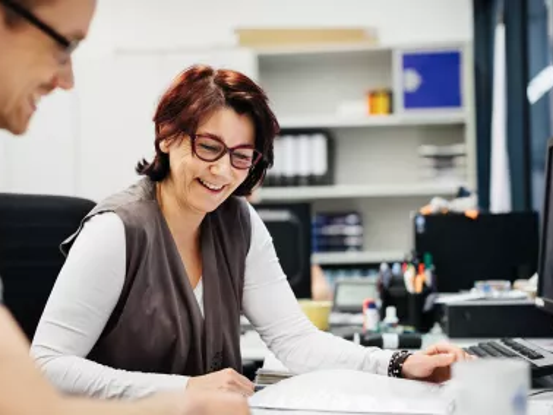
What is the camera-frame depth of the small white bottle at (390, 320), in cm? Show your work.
Edge pixels: (390, 305), (389, 332)
True size across the view ~ 7.9 cm
Size in the image = sqrt((390 - 389)**2 + (332 - 305)**2) = 27 px
Focal length ~ 780 px
Distance = focal length * true size / size in the image = 780 * 7.9 / 27 = 228.2 cm
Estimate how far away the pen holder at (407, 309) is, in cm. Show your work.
Edge pixels: (380, 297), (436, 312)
True size across the view ~ 17.6 cm
Size in the image = sqrt((436 - 380)**2 + (312 - 297)**2) = 58 px
Distance = focal length * true size / size in the image = 780 * 17.6 / 58 = 236.7 cm
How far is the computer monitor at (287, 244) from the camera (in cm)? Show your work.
Edge pixels: (297, 202), (299, 299)
True size across the view ~ 35.5 cm
Size in the image = sqrt((299 - 297)**2 + (299 - 202)**2) = 97 px
Distance = focal length * true size / size in the image = 780 * 35.5 / 97 = 285.5 cm
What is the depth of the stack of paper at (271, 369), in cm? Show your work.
Edge pixels: (255, 389), (292, 374)
True size across the view ~ 8.3 cm
Size in the image = sqrt((292 - 255)**2 + (389 - 374)**2) = 40 px
Distance = focal length * true size / size in the image = 780 * 8.3 / 40 = 161.9 cm
